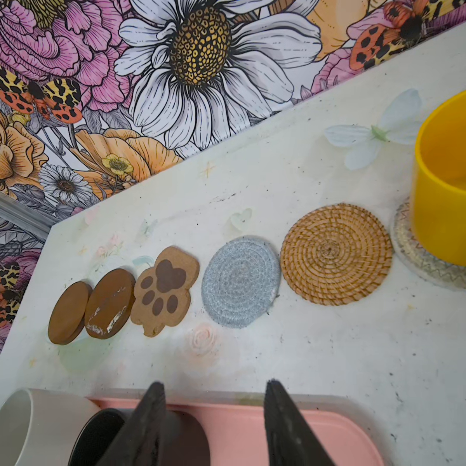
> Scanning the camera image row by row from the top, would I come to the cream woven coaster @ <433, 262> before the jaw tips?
Yes.
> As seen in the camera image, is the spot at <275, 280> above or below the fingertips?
Above.
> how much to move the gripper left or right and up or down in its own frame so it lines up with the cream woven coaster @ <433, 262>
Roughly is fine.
Right: 189 mm, down: 24 mm.
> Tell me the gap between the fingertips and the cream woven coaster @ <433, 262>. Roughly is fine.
Around 230 mm.
